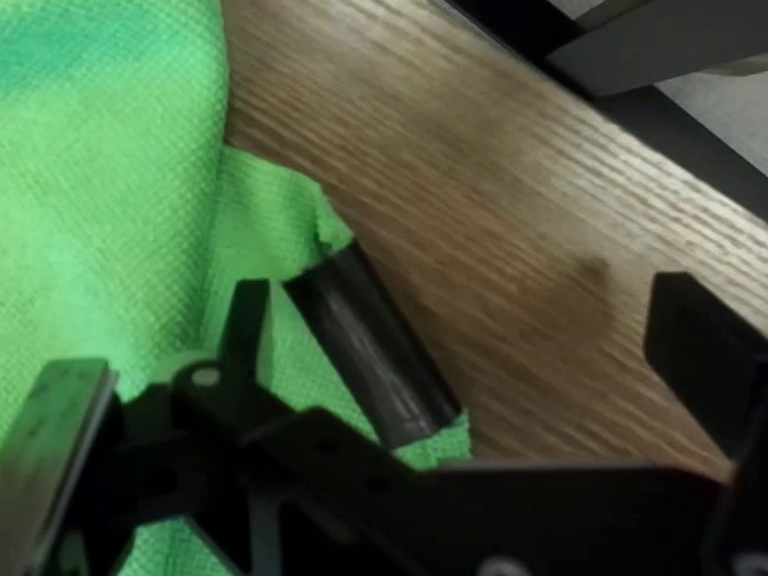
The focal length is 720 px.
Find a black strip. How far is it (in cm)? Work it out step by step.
Pixel: (366, 338)
Endpoints: (320, 263), (428, 435)
Apparent size = √((428 − 320)² + (435 − 263)²) = 203 px
True size ≈ 4.6 cm
Depth = focal length × true size / apparent size = 720 × 4.6 / 203 = 16.3 cm
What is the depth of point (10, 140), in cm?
15.3
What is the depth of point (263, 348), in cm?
13.7
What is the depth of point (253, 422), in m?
0.099
